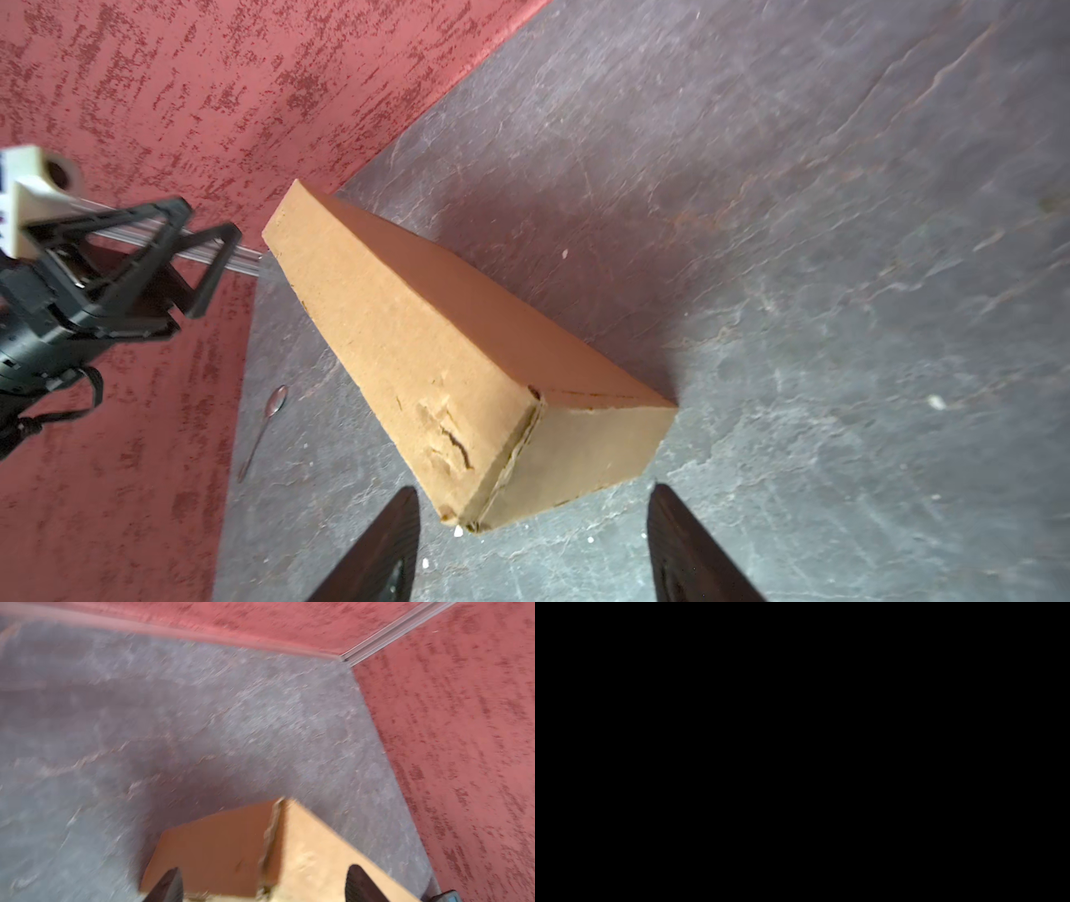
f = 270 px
Looking down the gripper's axis, the fingertips are behind the box at x=214, y=851 by 63 mm.
Relative to the end effector, the box at x=214, y=851 falls on the left.
